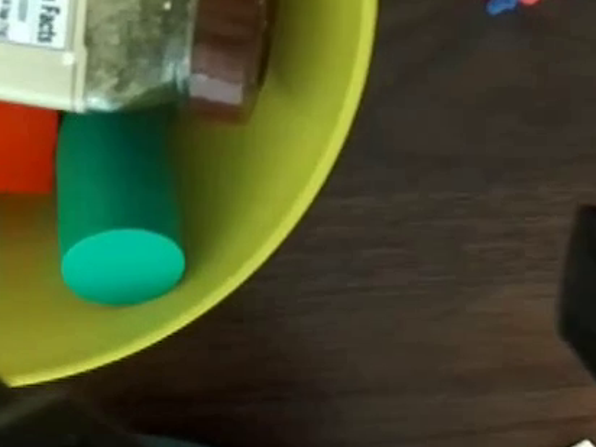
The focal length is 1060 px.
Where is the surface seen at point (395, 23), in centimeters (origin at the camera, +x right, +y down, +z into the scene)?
(2.6, -5.5, 29.9)

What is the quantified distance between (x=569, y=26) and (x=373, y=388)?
122mm

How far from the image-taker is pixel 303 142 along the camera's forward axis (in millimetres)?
244

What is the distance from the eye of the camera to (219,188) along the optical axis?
25.7 cm

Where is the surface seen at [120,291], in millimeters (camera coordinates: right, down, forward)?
(-41, 16, 245)

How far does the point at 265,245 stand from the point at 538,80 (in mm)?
112

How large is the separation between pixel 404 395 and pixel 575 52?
0.115 metres

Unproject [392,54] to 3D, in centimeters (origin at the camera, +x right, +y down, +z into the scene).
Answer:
(2.5, -4.7, 30.2)

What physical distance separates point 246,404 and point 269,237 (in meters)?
0.108

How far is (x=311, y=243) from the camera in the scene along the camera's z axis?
12.62 inches

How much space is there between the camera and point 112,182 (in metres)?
0.240

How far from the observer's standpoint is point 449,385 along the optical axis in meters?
0.350

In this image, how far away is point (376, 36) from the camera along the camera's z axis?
0.299 metres

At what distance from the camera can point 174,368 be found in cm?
32.8

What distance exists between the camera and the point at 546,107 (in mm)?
319

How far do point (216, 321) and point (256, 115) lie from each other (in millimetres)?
91

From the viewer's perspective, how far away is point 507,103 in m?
0.316

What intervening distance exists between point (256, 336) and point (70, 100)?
12.9 centimetres
